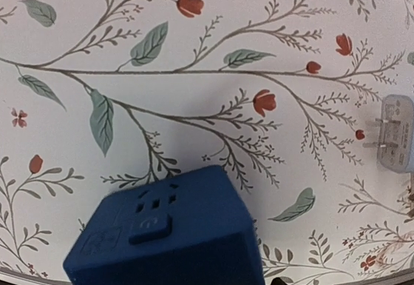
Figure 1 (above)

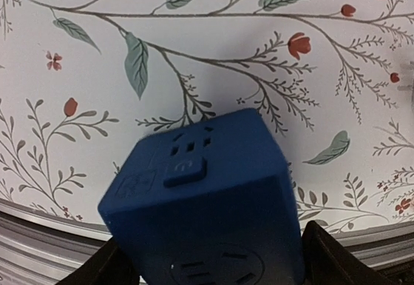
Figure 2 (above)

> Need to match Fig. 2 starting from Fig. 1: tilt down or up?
Down.
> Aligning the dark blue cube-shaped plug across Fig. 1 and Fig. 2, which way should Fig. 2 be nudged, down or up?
Down.
